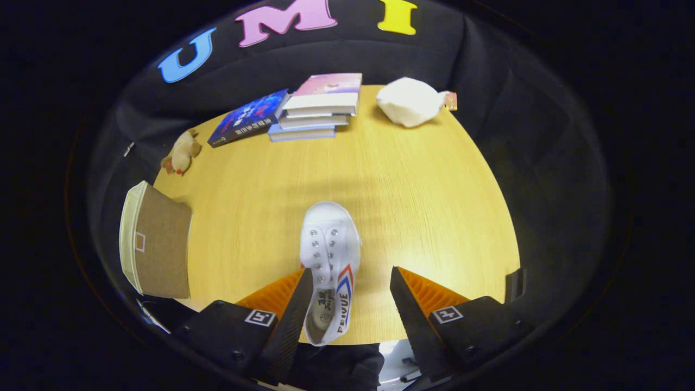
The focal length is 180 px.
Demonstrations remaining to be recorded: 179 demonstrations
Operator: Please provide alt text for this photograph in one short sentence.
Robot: A wide-angle view of a wooden table with a white shoe, books and a box, beneath colourful letters.
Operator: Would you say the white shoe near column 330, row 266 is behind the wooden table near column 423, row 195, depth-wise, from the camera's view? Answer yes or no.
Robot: no
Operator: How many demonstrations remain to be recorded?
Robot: 179 demonstrations
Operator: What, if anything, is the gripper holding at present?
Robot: Nothing; its jaws are open.
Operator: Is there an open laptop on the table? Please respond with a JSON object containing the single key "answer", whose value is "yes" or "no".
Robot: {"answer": "no"}
